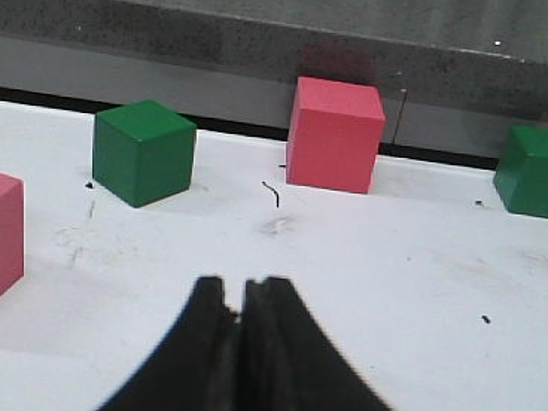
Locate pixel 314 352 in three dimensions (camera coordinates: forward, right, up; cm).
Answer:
(9.6, 0.5, -1.9)

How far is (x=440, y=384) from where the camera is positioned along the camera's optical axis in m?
0.37

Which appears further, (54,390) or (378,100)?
(378,100)

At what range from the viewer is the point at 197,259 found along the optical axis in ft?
1.41

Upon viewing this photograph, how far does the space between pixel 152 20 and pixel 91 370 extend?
0.29 meters

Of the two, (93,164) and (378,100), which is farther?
(378,100)

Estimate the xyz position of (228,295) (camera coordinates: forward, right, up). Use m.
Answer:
(0.407, -0.025, -0.050)

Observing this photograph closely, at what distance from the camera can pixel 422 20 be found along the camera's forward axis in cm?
59.8

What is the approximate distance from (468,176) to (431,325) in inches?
7.88

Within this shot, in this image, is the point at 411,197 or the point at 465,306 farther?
the point at 411,197

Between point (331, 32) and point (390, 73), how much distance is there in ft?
0.18

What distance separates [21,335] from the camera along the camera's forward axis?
355 mm

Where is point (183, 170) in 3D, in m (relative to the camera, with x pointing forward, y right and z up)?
(0.483, -0.060, 0.023)

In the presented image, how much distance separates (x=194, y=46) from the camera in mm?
548

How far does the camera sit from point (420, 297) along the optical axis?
17.07 inches

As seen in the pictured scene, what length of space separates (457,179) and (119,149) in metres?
0.27

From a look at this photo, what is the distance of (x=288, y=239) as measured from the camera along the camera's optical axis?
464 mm

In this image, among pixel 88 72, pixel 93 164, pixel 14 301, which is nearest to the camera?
pixel 14 301

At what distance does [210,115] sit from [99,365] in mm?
280

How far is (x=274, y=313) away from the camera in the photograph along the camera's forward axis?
0.11 m

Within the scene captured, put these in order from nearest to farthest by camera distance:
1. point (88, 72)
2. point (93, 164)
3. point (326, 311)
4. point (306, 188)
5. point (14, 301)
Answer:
point (14, 301) < point (326, 311) < point (93, 164) < point (306, 188) < point (88, 72)

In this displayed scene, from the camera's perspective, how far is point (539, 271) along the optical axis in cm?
47.7

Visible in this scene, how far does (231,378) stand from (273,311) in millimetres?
12
